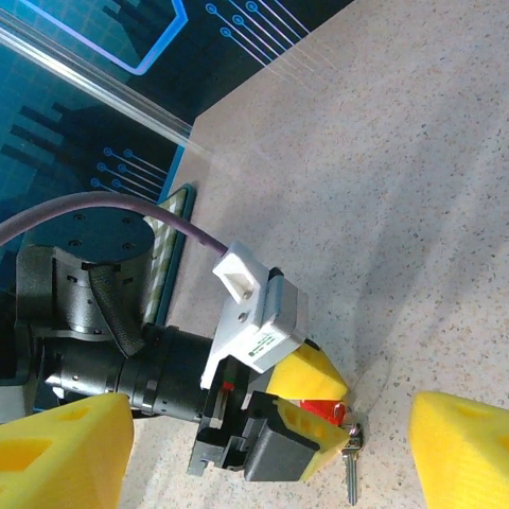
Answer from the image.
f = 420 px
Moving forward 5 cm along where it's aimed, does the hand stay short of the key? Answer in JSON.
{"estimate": true}

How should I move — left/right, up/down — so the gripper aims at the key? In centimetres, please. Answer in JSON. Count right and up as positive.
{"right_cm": 5.9, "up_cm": -17.9}

